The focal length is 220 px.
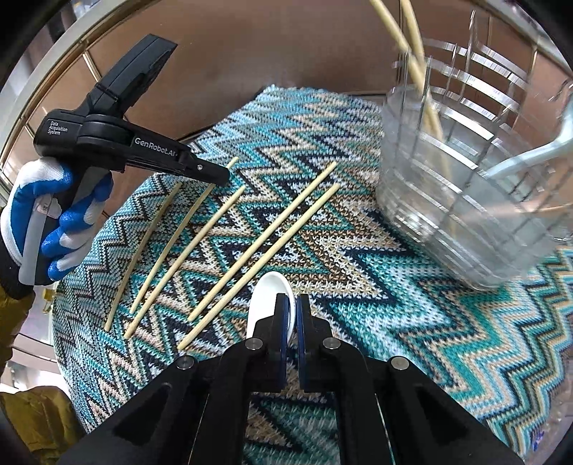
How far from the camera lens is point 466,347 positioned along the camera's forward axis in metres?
0.11

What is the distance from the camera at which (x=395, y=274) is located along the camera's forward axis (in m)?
0.15

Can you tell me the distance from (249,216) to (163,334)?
130mm

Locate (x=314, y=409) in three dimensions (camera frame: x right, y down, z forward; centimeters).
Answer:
(1.5, 10.7, 11.3)

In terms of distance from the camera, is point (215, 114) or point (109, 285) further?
point (215, 114)

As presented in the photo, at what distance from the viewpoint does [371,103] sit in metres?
0.26

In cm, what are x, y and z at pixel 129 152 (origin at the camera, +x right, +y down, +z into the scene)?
(-9.9, -5.6, 9.9)

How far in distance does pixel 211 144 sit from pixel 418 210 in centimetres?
26.8

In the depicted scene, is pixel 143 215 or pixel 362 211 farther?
pixel 143 215

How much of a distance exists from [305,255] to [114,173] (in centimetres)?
51.6

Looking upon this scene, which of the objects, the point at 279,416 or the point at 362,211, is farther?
the point at 362,211

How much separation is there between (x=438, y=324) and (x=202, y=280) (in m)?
0.19

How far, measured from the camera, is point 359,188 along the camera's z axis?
0.19 metres

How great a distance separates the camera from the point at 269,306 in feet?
0.47

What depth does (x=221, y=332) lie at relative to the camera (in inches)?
5.81

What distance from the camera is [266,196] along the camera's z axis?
0.661 ft

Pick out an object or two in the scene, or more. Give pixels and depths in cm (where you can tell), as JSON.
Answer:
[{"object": "zigzag knit mat", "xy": [411, 293], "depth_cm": 13.9}, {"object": "white ceramic spoon", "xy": [266, 293], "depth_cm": 14.6}, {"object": "pale spoon", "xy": [529, 157]}, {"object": "clear plastic utensil holder", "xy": [465, 200]}]

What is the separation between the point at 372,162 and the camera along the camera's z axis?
0.667 ft
